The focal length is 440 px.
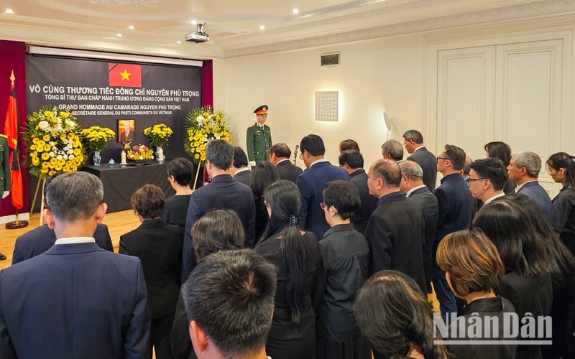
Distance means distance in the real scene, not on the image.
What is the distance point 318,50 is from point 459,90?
2770mm

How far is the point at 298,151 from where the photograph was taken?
28.0 feet

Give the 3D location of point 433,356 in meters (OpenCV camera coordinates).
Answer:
(0.40, 0.49, 1.22)

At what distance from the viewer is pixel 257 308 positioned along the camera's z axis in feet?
3.48

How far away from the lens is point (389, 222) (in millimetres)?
2609

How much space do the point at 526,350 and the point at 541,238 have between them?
0.49 m

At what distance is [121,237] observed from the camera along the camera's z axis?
241cm

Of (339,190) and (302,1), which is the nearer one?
(339,190)

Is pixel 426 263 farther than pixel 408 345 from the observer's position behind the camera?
Yes

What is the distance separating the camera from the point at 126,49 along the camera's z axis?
823 centimetres

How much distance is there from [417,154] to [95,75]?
6.30 m

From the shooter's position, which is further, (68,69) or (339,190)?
(68,69)

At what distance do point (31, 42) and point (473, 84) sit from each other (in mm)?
6875

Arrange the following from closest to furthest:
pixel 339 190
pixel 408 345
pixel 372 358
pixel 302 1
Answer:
pixel 408 345, pixel 339 190, pixel 372 358, pixel 302 1

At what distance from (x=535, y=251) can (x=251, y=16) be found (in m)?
5.85

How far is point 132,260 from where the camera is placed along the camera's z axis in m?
1.57

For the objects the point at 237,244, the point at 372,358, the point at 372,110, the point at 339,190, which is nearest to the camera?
the point at 237,244

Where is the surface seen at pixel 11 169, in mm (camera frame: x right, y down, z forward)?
(-4312, -163, 6902)

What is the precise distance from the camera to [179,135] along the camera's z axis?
31.7 feet

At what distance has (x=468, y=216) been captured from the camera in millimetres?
3652

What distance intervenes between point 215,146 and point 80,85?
6205 mm

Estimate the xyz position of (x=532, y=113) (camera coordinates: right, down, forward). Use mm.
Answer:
(3092, -840, 5590)

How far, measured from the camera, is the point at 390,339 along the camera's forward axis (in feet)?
4.10
